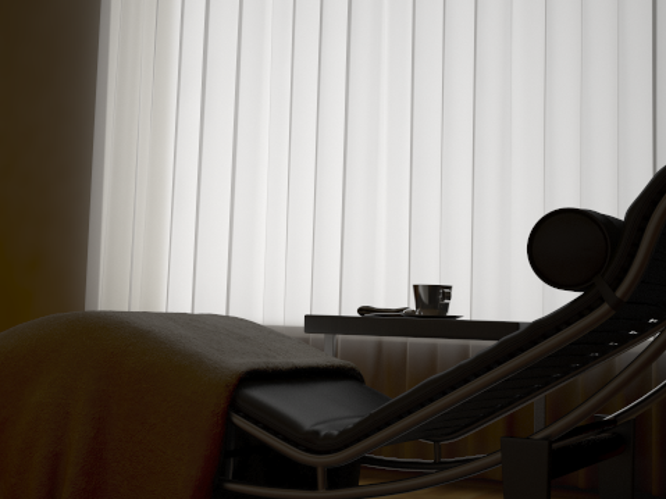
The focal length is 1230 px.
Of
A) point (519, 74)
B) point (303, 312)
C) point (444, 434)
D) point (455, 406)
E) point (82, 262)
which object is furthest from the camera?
point (82, 262)

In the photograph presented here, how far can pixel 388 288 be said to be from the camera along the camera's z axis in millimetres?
4053

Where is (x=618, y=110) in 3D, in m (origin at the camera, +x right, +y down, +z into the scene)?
(0.84, -0.42, 3.76)

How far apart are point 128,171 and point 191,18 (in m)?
0.61

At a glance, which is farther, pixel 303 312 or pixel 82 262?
pixel 82 262

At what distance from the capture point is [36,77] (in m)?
4.82

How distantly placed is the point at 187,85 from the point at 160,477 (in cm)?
244

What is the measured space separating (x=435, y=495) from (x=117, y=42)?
206cm

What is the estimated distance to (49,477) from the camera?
7.46 ft

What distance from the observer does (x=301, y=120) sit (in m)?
4.21

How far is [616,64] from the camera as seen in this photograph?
380 centimetres

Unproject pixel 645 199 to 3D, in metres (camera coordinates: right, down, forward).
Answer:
(0.47, -0.08, 1.92)

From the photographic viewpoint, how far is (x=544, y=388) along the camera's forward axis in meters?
2.54

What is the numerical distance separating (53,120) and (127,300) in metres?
0.82

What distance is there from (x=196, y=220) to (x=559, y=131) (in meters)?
1.29

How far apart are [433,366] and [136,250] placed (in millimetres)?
1190

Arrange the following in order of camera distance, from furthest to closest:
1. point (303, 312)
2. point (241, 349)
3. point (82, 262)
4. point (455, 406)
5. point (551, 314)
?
point (82, 262) > point (303, 312) > point (241, 349) > point (455, 406) > point (551, 314)

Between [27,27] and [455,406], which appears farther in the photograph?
[27,27]

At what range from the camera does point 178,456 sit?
218 centimetres

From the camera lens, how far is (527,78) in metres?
3.92

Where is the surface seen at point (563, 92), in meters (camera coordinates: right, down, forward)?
(0.70, -0.49, 3.86)

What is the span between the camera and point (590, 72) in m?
3.81

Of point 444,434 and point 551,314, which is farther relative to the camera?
point 444,434
